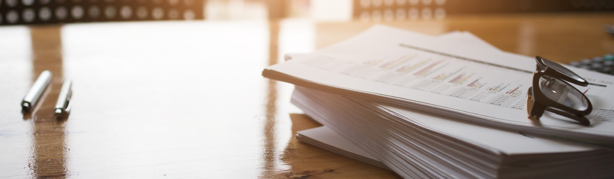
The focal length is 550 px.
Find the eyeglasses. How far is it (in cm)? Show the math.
Position in the image: (557, 93)
Endpoints: (533, 74), (590, 121)
Apparent size = √((590 − 533)² + (121 − 74)²) = 74 px
True size ≈ 7.6 cm
Distance = focal length × true size ÷ apparent size = 550 × 7.6 ÷ 74 = 56.5 cm
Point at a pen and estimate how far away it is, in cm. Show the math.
Position in the image: (36, 91)
Endpoints: (23, 111), (49, 71)
Apparent size = √((49 − 23)² + (111 − 71)²) = 48 px
True size ≈ 7.2 cm
Distance = focal length × true size ÷ apparent size = 550 × 7.2 ÷ 48 = 82.5 cm
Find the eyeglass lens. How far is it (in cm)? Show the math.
Position in the image: (562, 93)
Endpoints: (539, 80), (588, 107)
Apparent size = √((588 − 539)² + (107 − 80)²) = 56 px
True size ≈ 5.8 cm
Distance = focal length × true size ÷ apparent size = 550 × 5.8 ÷ 56 = 57.0 cm
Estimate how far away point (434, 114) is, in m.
0.58
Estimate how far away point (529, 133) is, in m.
0.53
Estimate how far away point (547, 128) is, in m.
0.51
